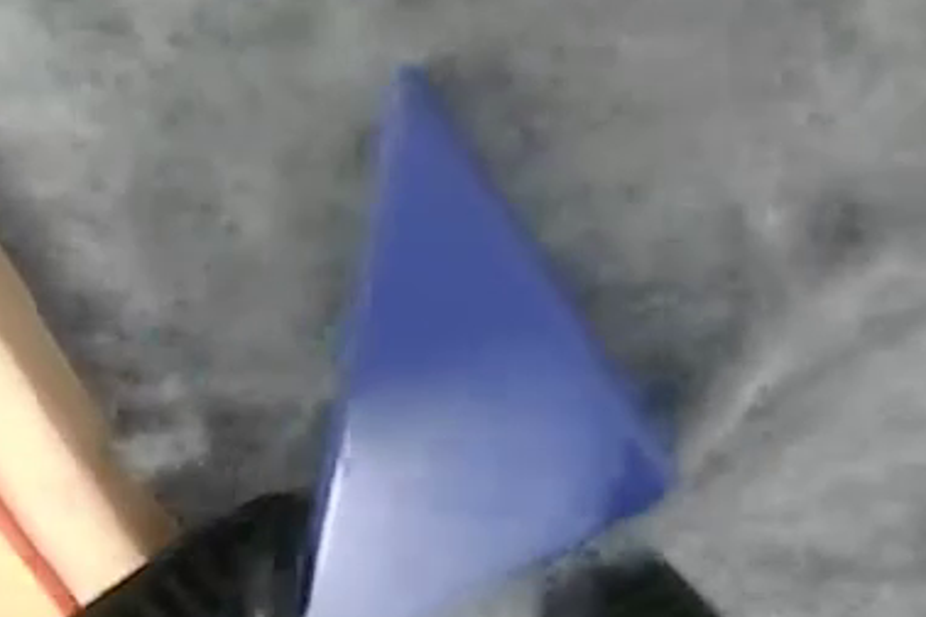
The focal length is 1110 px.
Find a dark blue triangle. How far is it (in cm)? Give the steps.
Pixel: (474, 385)
Edge pixels: (338, 374), (665, 458)
Size in the image = √((665 - 338)² + (458 - 374)²) = 338 px
Real size ≈ 3.3 cm
Distance = focal length · real size / size in the image = 1110 · 3.3 / 338 = 10.8 cm
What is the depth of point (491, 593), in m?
0.130
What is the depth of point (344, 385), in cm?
10.9
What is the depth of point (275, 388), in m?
0.117
